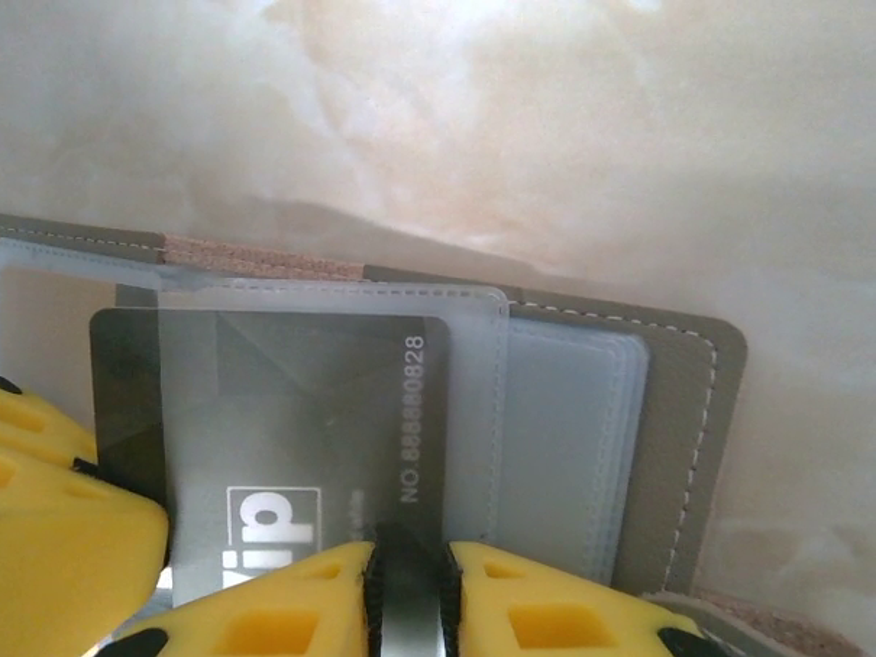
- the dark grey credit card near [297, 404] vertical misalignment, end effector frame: up: 1.0 in
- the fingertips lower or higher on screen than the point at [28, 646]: higher
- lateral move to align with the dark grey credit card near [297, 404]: left: 0.7 in
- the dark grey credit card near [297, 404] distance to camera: 3.6 in
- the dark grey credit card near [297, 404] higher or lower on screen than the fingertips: higher
